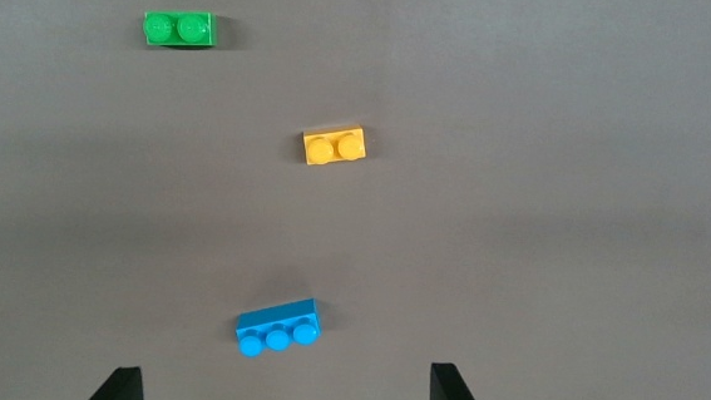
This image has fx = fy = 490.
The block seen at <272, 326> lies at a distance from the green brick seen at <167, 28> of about 0.341 metres.
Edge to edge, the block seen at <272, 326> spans 0.053 metres.
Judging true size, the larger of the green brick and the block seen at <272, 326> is the block.
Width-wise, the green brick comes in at 0.031 metres.
